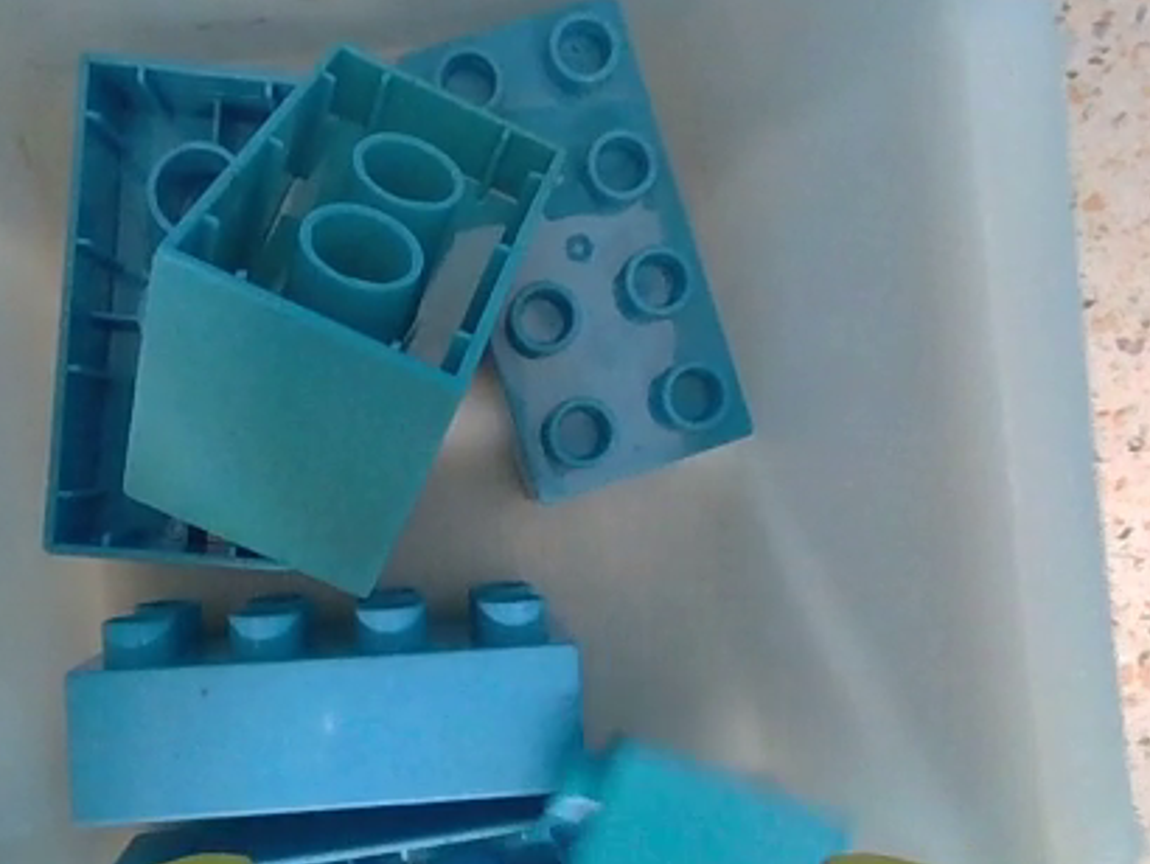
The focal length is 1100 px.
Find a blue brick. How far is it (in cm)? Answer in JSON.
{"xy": [612, 357], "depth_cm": 14.8}
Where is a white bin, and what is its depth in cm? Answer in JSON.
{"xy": [848, 604], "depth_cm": 13.5}
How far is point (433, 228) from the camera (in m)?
0.120
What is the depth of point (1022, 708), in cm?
9.9
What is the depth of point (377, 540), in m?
0.121
